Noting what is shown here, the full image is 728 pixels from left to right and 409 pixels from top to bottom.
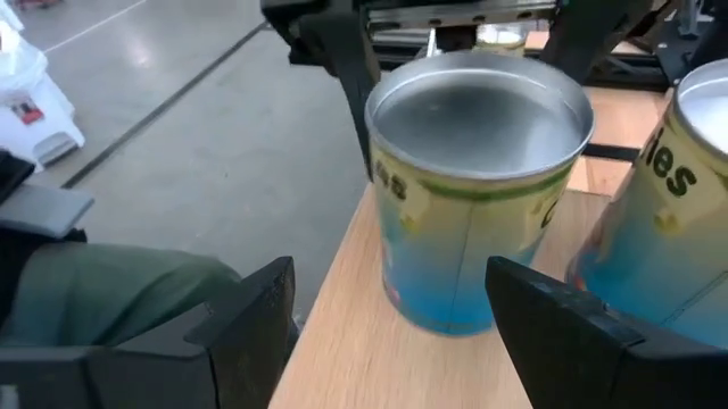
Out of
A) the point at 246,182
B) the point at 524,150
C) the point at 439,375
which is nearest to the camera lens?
the point at 524,150

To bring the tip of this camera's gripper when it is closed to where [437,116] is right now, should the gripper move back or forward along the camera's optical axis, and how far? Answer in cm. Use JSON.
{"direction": "forward", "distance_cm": 1.9}

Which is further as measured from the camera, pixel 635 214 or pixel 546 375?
pixel 635 214

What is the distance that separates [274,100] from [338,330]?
215.0 centimetres

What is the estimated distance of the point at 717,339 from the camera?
0.395 feet

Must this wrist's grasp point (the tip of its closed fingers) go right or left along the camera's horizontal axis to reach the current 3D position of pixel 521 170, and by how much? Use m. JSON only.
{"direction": "right", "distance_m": 0.036}

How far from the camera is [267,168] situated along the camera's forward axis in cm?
174.2

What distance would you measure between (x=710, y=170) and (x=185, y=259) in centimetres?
76.7

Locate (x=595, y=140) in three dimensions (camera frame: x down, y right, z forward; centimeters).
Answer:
(-8.3, 29.3, 46.0)

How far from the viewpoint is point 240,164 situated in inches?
70.03

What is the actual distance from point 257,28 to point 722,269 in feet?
10.647

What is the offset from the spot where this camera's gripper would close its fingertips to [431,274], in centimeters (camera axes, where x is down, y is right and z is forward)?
(0.8, 1.6, 3.4)

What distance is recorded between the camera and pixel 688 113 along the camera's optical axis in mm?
99

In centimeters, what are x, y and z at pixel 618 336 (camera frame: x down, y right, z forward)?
(2.2, 4.3, 6.1)

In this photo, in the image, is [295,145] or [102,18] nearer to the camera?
[295,145]

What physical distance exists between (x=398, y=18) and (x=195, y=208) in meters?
1.613

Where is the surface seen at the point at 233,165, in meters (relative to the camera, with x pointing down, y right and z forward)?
(-0.198, -0.622, 1.784)

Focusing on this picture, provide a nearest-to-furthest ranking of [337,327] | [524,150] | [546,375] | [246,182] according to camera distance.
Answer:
[546,375] < [524,150] < [337,327] < [246,182]

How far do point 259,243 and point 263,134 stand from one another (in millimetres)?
727

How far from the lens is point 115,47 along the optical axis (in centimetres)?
290.0

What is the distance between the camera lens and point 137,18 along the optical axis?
10.829 ft

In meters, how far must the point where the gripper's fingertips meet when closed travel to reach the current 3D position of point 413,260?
0.035

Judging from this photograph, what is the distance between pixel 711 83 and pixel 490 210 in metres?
0.074

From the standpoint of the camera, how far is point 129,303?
0.618 m

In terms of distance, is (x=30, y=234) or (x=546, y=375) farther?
(x=30, y=234)

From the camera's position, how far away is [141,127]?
2.084 m

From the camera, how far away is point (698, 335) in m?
0.123
